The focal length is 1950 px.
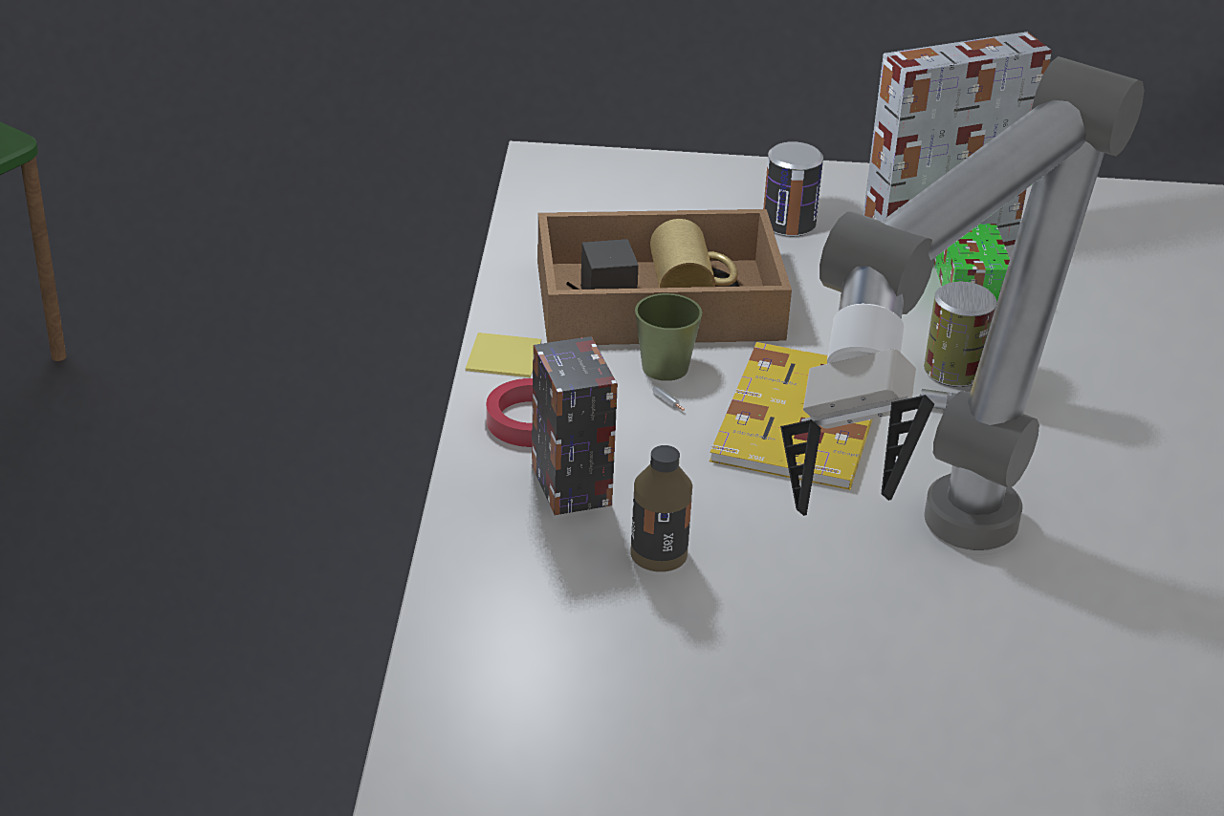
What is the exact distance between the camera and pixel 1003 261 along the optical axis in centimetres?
249.3

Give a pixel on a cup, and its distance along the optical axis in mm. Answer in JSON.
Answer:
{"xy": [666, 334], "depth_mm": 2307}

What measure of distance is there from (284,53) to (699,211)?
2560mm

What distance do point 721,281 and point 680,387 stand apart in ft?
0.636

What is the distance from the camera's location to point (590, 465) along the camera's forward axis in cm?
211.3

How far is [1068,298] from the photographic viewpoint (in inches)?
100.20

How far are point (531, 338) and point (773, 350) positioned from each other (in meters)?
0.299

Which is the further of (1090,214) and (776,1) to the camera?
(776,1)

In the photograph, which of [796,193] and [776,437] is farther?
[796,193]

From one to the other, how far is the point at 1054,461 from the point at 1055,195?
0.401m

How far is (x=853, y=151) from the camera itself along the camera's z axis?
4.532m

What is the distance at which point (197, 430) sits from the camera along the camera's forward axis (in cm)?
355.6

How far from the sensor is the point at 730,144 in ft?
14.888

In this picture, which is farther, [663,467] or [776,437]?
[776,437]

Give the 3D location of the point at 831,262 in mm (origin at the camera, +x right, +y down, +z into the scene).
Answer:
(214, -142, 1899)

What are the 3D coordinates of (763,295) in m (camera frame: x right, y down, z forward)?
(0.186, -0.138, 2.398)

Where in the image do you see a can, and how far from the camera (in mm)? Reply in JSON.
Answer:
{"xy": [958, 332], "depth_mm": 2320}

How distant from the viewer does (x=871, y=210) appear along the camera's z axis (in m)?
2.573

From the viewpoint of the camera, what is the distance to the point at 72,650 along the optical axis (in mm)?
3072
